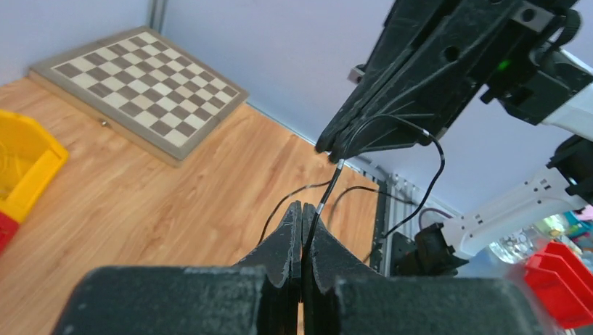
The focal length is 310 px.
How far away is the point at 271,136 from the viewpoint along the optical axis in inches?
29.01

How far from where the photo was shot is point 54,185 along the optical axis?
451 mm

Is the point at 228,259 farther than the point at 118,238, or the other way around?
the point at 228,259

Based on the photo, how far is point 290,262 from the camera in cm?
8.0

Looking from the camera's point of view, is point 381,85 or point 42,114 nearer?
point 381,85

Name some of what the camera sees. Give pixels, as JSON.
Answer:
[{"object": "thin black cable", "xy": [329, 185]}]

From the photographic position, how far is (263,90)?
83.1 centimetres

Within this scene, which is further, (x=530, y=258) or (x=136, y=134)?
(x=530, y=258)

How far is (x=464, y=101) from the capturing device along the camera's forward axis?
187 mm

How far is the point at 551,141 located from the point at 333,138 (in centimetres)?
79.5

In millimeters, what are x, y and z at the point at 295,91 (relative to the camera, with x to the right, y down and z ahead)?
(-2, -195, 806)

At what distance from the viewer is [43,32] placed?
52.9 centimetres

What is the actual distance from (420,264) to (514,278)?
1.402 ft

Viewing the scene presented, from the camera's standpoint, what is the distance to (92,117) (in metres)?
0.55

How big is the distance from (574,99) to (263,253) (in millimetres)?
342

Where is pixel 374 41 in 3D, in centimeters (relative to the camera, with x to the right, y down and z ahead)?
(17.0, -27.6, 68.6)

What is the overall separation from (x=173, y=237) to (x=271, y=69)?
48.5cm

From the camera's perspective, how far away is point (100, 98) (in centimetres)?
55.3
